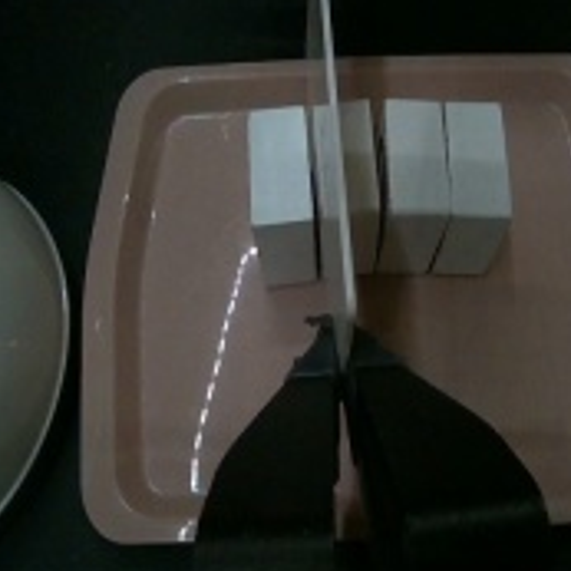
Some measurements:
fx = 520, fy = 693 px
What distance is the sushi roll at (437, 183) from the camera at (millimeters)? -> About 168 mm.
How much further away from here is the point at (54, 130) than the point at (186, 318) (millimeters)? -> About 31 mm.
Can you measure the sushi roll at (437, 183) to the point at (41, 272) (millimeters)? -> About 142 mm.
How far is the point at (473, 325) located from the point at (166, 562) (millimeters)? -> About 129 mm.
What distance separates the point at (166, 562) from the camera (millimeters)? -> About 181 mm.
